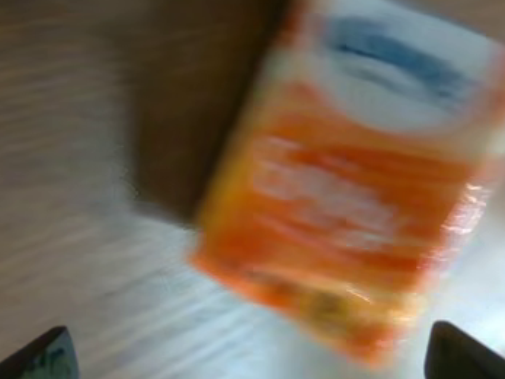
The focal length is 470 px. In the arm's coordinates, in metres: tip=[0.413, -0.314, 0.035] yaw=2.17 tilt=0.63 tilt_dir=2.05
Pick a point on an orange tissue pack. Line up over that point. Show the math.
Orange tissue pack: at (396, 102)
Where the gripper would land: (157, 244)
Gap right in the picture ≈ 0.045 m
Gap up in the picture ≈ 0.041 m
Picture right, in the arm's axes = (cos(yaw), sin(yaw)) = (cos(2.17), sin(2.17)) = (-0.564, 0.826)
Picture up, in the arm's axes = (-sin(yaw), cos(yaw)) = (-0.826, -0.564)
Move = gap right × picture right + gap up × picture up = 0.045 × (-0.564, 0.826) + 0.041 × (-0.826, -0.564) = (-0.059, 0.014) m
Goal = tip + move = (0.413, -0.314) + (-0.059, 0.014) = (0.354, -0.300) m
Distance to move = √((-0.059)² + 0.014²) = 0.061 m
Lined up before moving (within 0.02 m)? 0.061 ≥ 0.02, so no
